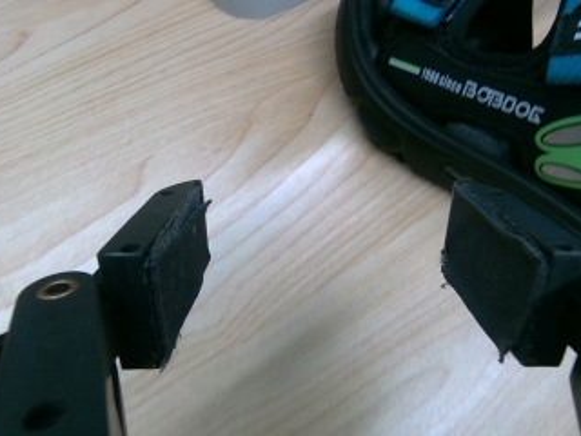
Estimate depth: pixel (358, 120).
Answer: 18.0 cm
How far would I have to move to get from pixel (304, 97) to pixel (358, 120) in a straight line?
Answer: 2.8 cm
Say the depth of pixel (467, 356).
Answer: 13.9 cm
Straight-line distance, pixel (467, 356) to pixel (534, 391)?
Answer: 2.5 cm
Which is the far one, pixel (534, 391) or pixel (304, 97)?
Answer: Pixel (304, 97)
